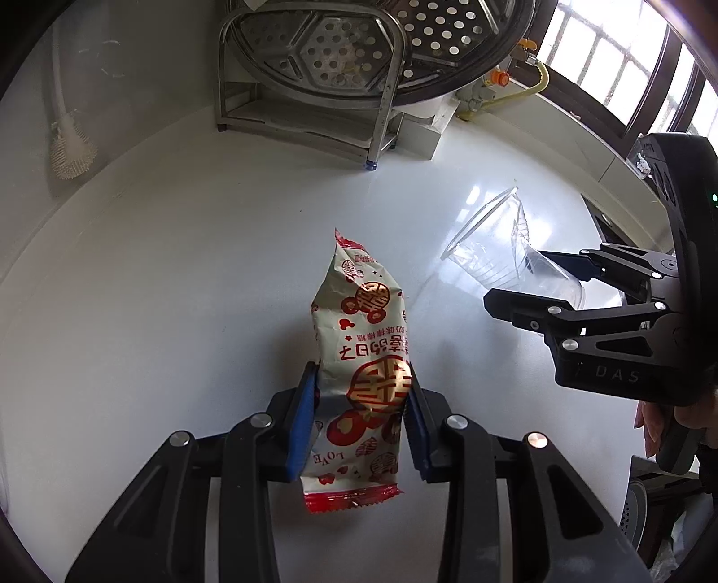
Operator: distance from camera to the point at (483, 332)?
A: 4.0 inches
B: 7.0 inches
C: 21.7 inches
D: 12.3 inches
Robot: B
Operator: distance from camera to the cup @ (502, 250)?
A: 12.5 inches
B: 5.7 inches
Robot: B
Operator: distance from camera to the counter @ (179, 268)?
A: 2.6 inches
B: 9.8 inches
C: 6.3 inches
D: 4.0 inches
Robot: C
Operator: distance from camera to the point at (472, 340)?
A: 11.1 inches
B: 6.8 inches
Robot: B
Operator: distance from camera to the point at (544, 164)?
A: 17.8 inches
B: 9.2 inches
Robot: A
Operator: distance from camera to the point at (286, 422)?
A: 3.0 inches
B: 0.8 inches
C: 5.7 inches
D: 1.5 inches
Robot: A
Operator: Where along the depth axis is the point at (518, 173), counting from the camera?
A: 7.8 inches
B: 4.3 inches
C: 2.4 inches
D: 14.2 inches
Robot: D
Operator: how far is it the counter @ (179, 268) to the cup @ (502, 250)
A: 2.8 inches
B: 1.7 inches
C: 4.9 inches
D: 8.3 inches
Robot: D
